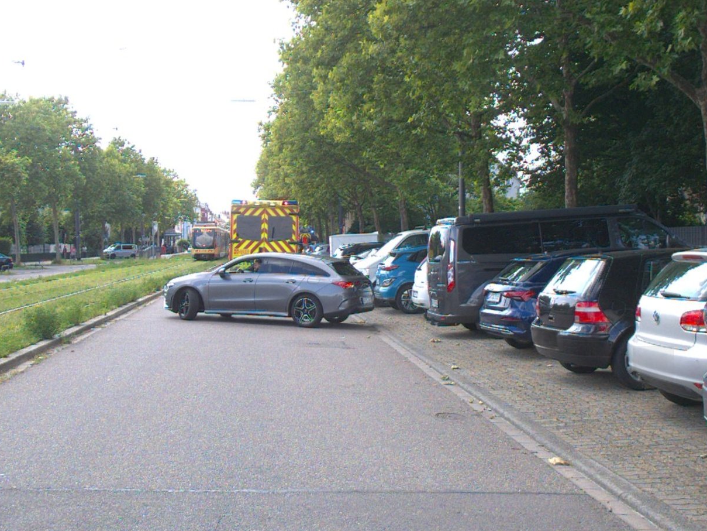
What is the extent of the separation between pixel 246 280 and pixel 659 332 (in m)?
12.1

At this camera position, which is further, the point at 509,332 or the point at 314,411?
the point at 509,332

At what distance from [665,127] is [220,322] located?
54.7ft

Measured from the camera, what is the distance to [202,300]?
20.3 m

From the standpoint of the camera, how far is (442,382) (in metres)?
11.3

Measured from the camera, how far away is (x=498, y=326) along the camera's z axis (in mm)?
13667

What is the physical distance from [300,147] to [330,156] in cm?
195

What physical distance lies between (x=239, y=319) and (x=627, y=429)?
13.3 meters

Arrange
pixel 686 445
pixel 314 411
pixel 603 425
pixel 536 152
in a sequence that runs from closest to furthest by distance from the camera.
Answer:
1. pixel 686 445
2. pixel 603 425
3. pixel 314 411
4. pixel 536 152

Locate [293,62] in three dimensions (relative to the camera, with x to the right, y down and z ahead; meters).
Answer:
(-1.40, -4.46, 21.69)

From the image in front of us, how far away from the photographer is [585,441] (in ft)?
25.3

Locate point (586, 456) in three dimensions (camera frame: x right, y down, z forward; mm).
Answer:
(1758, 1377, 7245)

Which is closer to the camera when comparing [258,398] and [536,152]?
[258,398]

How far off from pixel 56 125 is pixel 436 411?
7062cm

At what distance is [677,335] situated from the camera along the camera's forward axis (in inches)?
323

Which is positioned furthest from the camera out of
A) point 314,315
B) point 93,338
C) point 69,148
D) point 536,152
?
point 69,148

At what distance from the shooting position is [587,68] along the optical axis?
2851cm

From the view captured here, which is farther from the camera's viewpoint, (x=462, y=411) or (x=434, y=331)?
(x=434, y=331)

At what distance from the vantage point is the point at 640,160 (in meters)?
28.0

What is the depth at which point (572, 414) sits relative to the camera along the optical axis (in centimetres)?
893

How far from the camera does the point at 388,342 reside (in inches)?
637

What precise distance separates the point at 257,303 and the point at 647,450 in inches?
506

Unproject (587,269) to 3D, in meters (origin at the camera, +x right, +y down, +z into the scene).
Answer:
(2.82, 0.04, 11.50)
